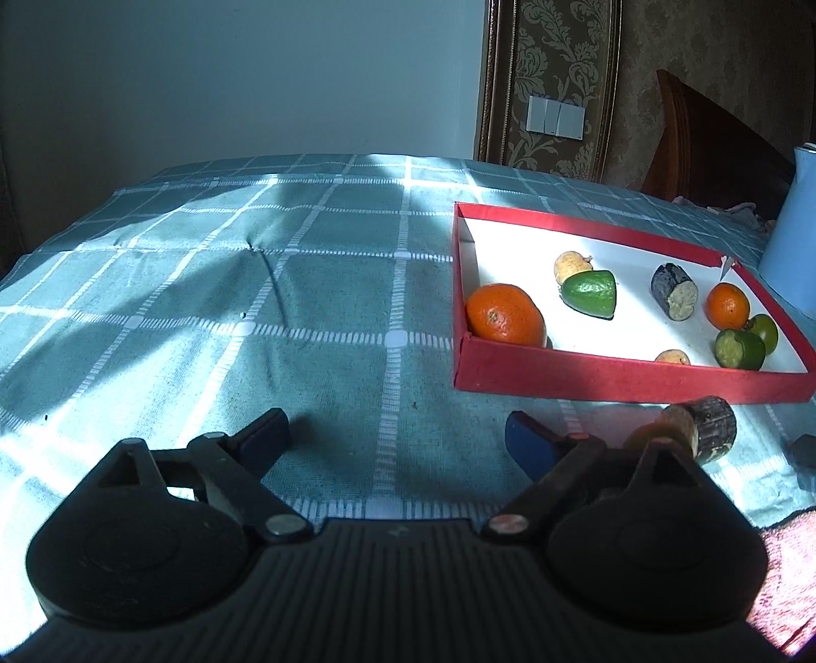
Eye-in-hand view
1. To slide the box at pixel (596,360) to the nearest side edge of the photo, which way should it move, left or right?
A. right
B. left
A
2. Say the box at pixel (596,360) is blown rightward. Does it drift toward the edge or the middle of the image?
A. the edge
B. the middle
A
